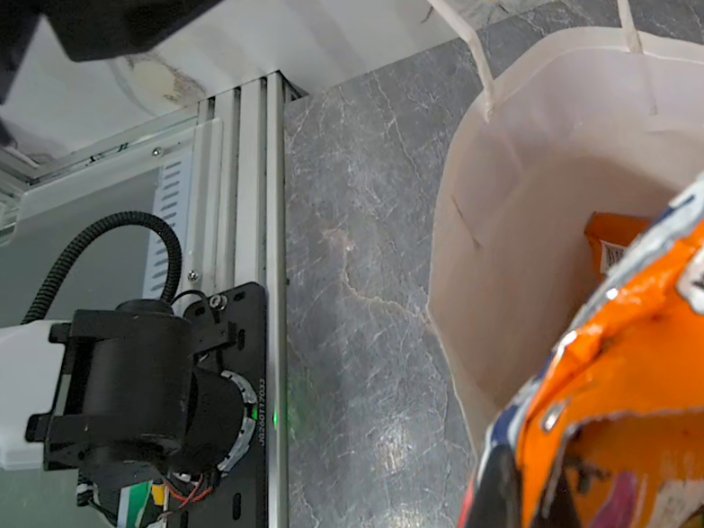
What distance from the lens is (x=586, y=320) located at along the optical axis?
3.25 inches

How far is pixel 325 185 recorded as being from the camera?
57.5 cm

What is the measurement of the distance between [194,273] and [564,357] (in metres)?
0.544

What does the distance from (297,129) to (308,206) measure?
0.285ft

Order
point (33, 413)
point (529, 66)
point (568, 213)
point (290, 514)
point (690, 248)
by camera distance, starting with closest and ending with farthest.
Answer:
point (690, 248)
point (529, 66)
point (568, 213)
point (33, 413)
point (290, 514)

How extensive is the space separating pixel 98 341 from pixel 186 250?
0.210 meters

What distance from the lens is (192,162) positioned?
26.13 inches

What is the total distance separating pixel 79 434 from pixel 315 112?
12.97 inches

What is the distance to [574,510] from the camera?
0.275 feet

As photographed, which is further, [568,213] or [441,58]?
[441,58]

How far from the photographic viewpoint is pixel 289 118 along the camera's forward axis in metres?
0.627

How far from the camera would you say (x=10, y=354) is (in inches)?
15.72

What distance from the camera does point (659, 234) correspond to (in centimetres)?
8.3

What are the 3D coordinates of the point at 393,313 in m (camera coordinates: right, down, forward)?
(0.037, 0.034, 0.497)

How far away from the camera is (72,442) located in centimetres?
39.1

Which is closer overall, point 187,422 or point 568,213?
point 568,213

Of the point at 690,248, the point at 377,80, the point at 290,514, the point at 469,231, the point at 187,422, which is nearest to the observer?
the point at 690,248

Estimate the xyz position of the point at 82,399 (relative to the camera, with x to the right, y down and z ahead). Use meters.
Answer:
(-0.138, 0.063, 0.401)

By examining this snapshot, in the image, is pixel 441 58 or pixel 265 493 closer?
pixel 265 493

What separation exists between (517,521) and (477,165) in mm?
149

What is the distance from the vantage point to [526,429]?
81 mm

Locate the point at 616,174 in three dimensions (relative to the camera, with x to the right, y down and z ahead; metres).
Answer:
(0.114, -0.034, 0.243)

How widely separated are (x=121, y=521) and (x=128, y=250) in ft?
0.727
